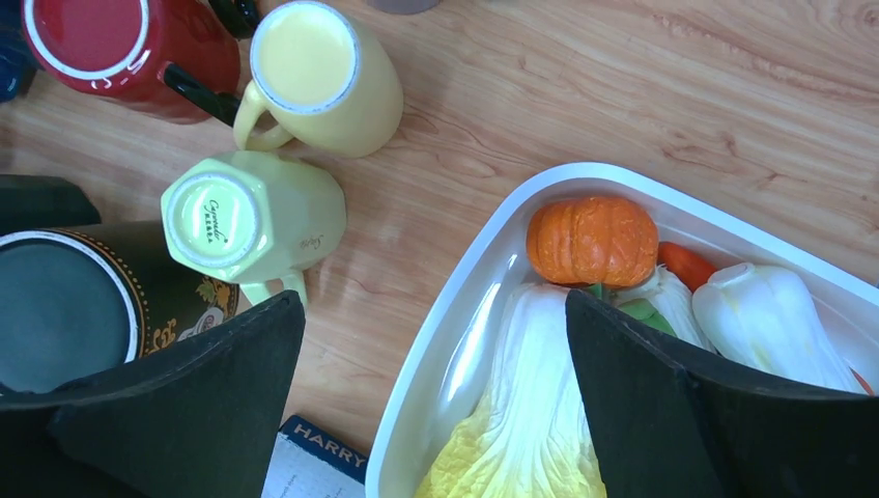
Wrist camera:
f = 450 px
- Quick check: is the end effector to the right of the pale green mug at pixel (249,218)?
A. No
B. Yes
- B
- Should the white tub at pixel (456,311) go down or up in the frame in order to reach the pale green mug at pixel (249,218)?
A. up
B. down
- A
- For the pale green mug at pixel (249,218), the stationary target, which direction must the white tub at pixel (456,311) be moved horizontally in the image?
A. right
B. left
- B
